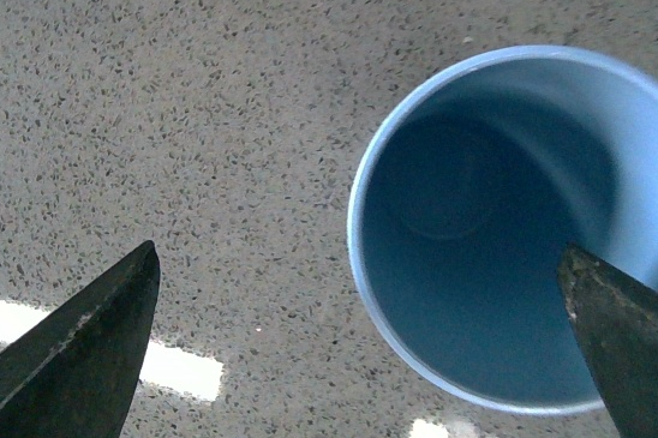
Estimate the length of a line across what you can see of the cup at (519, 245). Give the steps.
True size: about 7.7 cm
Endpoints: (519, 47), (519, 413)
Apparent size = 413 - 47 = 366 px
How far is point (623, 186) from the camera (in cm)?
12.4
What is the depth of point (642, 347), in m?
0.077
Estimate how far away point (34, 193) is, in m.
0.221
